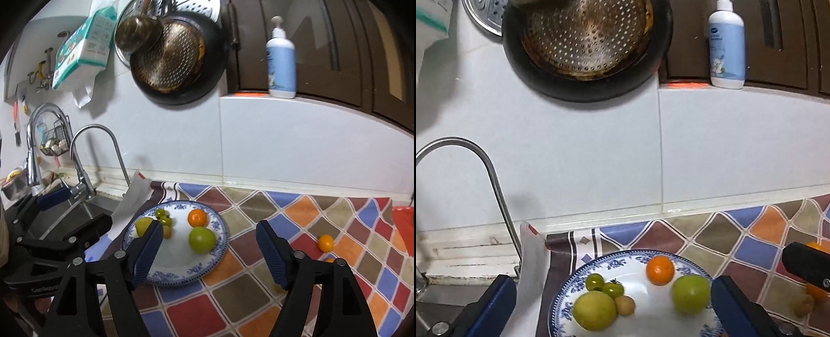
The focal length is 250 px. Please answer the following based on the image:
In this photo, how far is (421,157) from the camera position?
186mm

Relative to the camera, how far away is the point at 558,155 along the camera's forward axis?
0.361 m

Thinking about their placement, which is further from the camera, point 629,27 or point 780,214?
point 780,214

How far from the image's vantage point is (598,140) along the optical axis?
0.359m

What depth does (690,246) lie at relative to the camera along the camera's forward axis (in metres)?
0.380

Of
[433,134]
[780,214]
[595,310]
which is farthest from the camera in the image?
[780,214]

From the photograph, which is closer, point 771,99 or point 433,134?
point 433,134

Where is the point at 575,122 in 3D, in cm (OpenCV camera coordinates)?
(-6.8, -6.7, 34.7)

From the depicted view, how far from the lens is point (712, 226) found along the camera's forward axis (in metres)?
0.386

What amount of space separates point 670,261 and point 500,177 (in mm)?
288

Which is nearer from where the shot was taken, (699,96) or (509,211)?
(699,96)

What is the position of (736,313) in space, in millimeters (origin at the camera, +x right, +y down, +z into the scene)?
(44, 53, 75)

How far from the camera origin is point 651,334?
0.763 feet

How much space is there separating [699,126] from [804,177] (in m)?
0.277

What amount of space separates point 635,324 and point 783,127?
1.315ft

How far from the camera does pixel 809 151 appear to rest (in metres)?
0.396

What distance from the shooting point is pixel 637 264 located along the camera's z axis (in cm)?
34.3

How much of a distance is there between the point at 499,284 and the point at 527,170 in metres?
0.298

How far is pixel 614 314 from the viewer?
243 mm

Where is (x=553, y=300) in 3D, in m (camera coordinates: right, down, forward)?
(-0.091, 0.169, 0.277)

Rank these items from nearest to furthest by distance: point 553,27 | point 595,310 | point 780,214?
point 595,310
point 553,27
point 780,214

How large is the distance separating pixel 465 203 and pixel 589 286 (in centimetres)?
26.7

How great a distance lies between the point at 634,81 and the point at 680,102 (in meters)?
0.077
